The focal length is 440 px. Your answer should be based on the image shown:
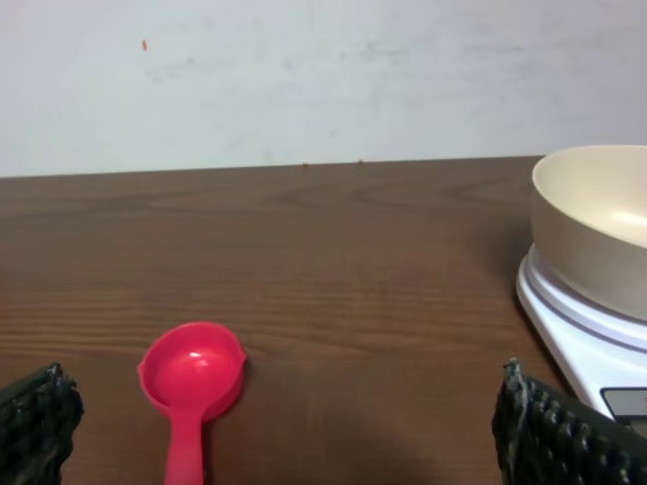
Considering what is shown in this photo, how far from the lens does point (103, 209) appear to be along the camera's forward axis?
0.508 m

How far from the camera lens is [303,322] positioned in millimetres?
343

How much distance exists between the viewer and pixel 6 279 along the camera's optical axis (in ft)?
1.285

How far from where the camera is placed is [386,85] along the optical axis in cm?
55.2

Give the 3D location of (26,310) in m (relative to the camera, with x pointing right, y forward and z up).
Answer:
(-0.255, 0.355, -0.058)

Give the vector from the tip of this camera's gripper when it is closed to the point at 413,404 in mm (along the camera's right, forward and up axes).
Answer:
(64, 185, -68)

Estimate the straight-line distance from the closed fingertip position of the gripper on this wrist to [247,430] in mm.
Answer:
191

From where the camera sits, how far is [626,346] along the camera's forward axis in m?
0.289

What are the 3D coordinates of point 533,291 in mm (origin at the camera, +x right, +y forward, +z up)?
(154, 334, -36)

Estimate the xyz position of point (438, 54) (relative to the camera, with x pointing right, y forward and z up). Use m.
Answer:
(0.137, 0.536, 0.226)

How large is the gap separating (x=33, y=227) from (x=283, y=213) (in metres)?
0.289

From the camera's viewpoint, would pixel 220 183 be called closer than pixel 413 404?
No

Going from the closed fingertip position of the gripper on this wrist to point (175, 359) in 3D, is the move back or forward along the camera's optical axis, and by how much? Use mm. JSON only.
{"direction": "forward", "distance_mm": 197}

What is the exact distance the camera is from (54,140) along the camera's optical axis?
1.875 ft

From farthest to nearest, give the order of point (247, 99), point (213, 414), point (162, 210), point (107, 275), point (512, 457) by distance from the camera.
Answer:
point (247, 99) > point (162, 210) > point (107, 275) > point (213, 414) > point (512, 457)

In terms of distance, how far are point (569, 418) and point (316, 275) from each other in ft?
1.048

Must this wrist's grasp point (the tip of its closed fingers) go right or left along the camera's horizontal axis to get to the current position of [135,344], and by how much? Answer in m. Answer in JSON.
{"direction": "left", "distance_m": 0.135}

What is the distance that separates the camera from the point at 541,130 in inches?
23.33

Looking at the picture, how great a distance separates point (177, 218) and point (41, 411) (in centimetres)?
42.5

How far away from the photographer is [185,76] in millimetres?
535

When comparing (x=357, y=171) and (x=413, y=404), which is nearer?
(x=413, y=404)

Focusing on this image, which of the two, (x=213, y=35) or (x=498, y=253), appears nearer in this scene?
(x=498, y=253)

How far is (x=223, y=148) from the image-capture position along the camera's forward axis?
0.589 m

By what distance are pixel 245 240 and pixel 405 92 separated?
283 millimetres

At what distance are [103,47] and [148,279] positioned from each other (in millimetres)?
317

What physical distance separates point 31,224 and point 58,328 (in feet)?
0.696

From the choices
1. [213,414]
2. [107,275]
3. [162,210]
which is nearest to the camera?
[213,414]
